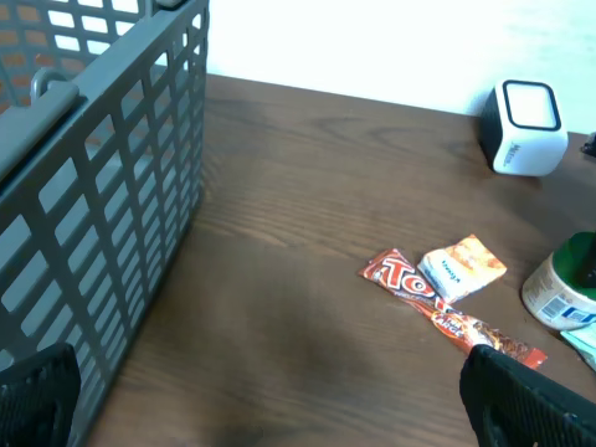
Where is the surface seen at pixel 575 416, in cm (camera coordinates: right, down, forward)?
(4.3, 3.0, 6.6)

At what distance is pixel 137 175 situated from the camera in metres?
0.25

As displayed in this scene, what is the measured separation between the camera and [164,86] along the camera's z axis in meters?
0.25

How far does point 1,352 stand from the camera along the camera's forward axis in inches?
6.09

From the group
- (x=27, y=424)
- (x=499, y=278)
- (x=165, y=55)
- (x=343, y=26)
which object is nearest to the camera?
(x=27, y=424)

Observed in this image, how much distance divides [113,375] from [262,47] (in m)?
0.53

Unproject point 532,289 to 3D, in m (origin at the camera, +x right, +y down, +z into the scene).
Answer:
(0.235, 0.067, 0.423)

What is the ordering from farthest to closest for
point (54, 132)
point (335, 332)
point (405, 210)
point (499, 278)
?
1. point (405, 210)
2. point (499, 278)
3. point (335, 332)
4. point (54, 132)

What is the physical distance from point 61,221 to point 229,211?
0.31 m

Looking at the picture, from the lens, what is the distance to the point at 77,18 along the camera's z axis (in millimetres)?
356

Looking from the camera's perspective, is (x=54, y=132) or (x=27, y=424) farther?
(x=54, y=132)

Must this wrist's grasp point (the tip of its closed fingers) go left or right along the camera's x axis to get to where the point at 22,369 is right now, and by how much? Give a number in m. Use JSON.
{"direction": "left", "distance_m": 0.047}

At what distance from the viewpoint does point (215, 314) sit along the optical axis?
390 millimetres

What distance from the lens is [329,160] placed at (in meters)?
0.56

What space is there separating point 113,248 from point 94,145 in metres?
0.07

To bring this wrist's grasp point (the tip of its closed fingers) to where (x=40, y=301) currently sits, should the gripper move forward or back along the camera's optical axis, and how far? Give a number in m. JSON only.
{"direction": "forward", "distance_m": 0.083}

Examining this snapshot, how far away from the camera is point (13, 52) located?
388 mm

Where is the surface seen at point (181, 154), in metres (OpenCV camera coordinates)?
(-0.096, -0.057, 0.327)

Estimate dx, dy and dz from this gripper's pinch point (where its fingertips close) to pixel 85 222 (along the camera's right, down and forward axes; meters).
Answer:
(-0.097, -0.034, 0.097)

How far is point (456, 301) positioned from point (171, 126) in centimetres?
32.0

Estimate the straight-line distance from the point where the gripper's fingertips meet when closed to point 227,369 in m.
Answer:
0.28

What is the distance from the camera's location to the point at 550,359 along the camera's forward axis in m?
0.40

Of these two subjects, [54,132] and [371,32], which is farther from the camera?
[371,32]

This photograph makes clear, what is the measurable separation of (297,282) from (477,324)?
17.7 cm

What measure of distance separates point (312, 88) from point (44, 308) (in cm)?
58.6

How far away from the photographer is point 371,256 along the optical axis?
0.46m
